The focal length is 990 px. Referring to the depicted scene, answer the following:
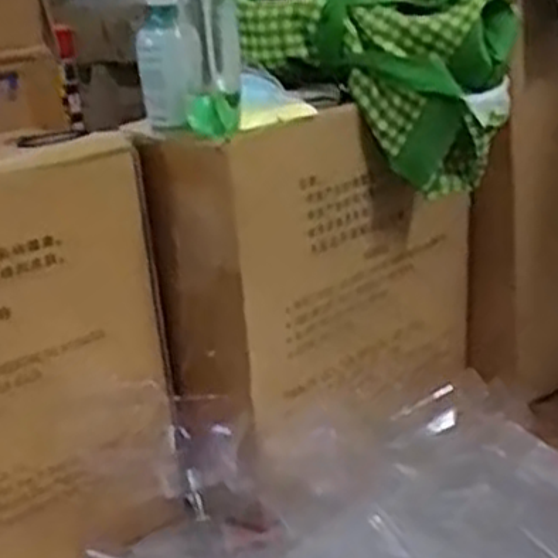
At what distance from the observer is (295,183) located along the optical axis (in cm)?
64.9

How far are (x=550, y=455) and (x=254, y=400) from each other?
0.194m

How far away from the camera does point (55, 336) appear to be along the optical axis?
0.611m

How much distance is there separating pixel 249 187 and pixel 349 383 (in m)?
0.188

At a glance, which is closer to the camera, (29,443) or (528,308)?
(29,443)

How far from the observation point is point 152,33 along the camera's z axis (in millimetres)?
636

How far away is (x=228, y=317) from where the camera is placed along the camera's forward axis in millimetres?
634

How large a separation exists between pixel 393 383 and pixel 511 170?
0.196m

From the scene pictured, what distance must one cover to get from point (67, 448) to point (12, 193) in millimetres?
170

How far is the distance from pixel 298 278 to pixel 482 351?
247mm

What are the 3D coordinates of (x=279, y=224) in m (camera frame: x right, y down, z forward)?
(0.000, -0.035, 0.644)

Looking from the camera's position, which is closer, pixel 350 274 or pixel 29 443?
pixel 29 443

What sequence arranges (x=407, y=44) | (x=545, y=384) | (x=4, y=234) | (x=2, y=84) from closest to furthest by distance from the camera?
(x=4, y=234), (x=407, y=44), (x=2, y=84), (x=545, y=384)

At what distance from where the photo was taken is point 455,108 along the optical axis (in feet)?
2.225

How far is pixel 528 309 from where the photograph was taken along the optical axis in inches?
33.12

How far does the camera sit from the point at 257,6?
27.81 inches

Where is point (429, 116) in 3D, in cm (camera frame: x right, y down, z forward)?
(10.1, -10.8, 67.4)

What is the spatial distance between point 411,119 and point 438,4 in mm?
81

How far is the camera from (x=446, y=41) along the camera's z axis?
66.7 cm

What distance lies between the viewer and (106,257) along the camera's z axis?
0.621m

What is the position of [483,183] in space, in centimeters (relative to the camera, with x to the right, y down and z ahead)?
(16.4, -7.6, 80.4)

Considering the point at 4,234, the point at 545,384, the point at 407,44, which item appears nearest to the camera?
the point at 4,234

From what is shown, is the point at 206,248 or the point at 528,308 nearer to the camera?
the point at 206,248
